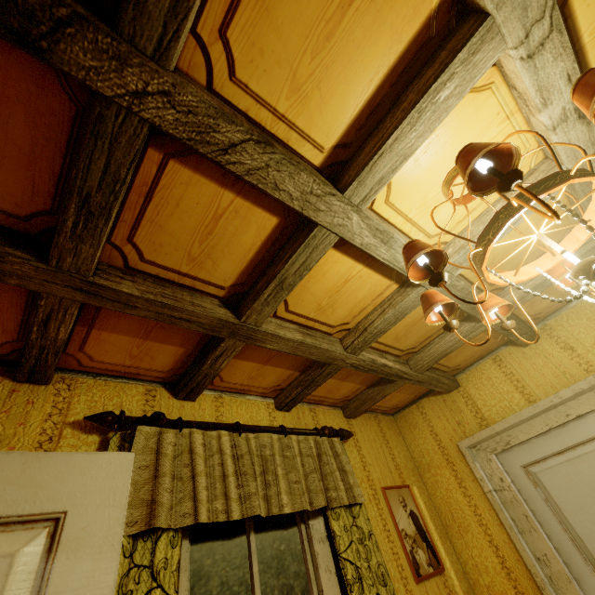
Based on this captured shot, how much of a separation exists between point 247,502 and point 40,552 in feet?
3.93

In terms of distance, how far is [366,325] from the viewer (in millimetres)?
2033

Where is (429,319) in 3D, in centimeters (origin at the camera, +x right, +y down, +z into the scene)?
(61, 10, 139)

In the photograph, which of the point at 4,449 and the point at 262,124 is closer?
the point at 262,124

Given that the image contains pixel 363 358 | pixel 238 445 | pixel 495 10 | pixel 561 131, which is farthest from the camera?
pixel 363 358

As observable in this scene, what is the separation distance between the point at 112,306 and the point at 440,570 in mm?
3152

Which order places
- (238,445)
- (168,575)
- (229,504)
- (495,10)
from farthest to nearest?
1. (238,445)
2. (229,504)
3. (168,575)
4. (495,10)

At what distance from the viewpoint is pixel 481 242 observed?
1104 mm

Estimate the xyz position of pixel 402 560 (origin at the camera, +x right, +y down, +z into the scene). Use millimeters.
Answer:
(808, 2029, 2299)

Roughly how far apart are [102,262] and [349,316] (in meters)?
1.44

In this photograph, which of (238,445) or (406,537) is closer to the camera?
(238,445)

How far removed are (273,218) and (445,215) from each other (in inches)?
36.7

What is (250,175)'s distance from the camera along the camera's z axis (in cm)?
109

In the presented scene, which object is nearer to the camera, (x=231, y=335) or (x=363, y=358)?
(x=231, y=335)

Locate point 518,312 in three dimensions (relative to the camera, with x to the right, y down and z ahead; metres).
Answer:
(1.87, 0.13, 2.53)

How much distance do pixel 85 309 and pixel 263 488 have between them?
1.46m

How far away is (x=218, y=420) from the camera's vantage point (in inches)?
84.2

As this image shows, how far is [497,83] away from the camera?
3.86ft

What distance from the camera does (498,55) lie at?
1005mm

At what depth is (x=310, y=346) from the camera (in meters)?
1.95

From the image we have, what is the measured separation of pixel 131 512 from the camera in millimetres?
1393

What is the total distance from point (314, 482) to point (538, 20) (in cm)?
253

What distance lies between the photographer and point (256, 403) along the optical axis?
8.02 ft
